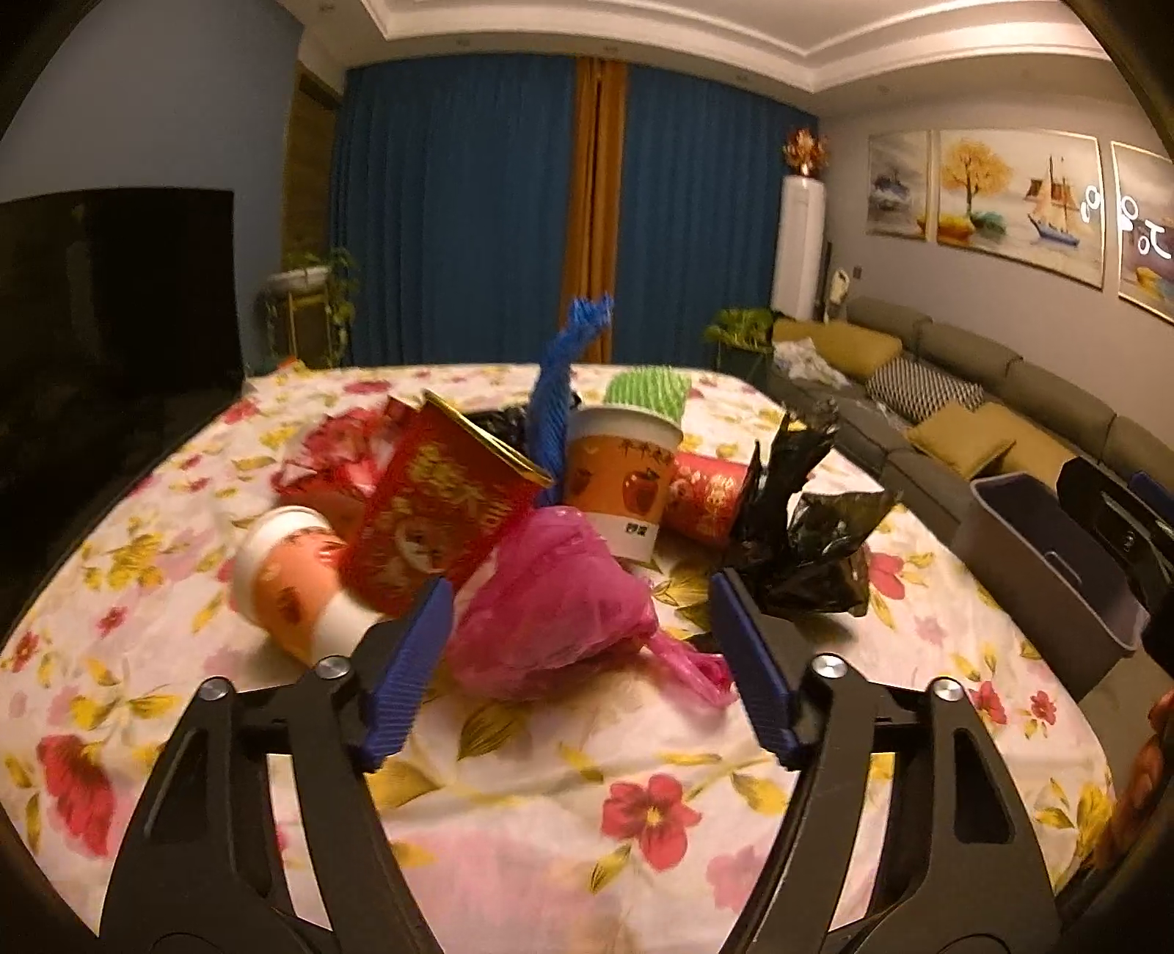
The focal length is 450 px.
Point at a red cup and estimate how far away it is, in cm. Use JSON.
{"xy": [704, 492], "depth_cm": 27.7}
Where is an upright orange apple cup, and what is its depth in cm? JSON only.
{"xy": [617, 483], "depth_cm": 24.1}
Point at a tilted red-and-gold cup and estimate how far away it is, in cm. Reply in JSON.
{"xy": [432, 514], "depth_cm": 16.7}
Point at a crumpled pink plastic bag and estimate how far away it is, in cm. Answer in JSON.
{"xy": [558, 602], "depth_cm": 15.9}
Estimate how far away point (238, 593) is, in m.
0.169
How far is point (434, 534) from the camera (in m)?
0.168
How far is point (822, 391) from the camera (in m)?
1.964
